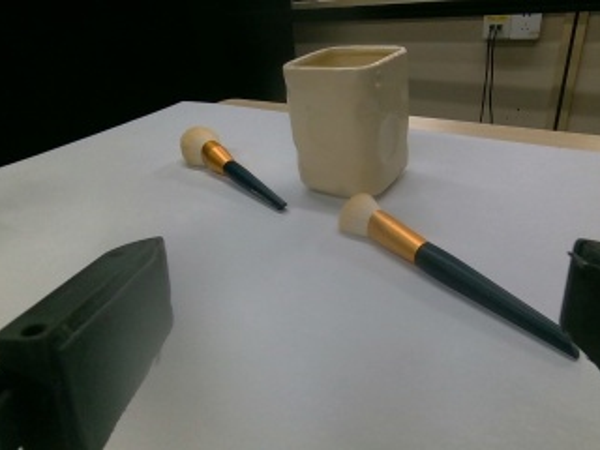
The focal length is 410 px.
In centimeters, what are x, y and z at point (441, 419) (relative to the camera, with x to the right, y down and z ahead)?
(6.1, 8.4, 17.1)

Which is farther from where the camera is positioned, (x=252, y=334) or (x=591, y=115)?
(x=591, y=115)

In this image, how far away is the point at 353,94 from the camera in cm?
28.6

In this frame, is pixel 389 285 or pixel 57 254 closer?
pixel 389 285

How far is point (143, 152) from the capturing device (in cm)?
52.2

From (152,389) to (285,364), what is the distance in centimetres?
6.8

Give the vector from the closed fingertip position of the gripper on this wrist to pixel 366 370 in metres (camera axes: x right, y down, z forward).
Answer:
(0.017, 0.063, 0.087)

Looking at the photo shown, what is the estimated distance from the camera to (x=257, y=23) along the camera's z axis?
1.327m

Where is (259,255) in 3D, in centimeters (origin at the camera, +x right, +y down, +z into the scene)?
(-2.8, 2.2, 29.5)

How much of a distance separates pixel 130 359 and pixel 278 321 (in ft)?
0.540

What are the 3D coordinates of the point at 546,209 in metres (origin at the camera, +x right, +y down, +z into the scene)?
(0.184, -0.012, 0.290)

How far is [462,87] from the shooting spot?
143.8 cm

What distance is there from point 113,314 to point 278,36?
4.893 feet

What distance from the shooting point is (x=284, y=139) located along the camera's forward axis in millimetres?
492

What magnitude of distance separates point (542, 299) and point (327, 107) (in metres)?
0.193

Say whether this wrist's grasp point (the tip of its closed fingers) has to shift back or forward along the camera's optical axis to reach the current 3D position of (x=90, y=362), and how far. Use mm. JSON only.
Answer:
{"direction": "back", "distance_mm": 46}

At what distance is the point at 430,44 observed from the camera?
143.7 centimetres

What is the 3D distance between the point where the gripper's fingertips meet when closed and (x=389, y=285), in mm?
144

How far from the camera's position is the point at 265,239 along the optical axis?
12.34 inches

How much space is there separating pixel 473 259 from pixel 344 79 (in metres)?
0.151

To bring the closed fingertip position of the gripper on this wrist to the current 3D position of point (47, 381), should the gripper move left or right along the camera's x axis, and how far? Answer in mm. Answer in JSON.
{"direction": "left", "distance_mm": 52}

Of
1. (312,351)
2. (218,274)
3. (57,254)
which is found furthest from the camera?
(57,254)

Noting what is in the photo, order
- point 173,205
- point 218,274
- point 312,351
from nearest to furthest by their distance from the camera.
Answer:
point 312,351, point 218,274, point 173,205

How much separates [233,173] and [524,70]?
129.8 centimetres

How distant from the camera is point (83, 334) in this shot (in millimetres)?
63

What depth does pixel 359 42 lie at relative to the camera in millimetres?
1590

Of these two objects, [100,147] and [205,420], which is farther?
[100,147]
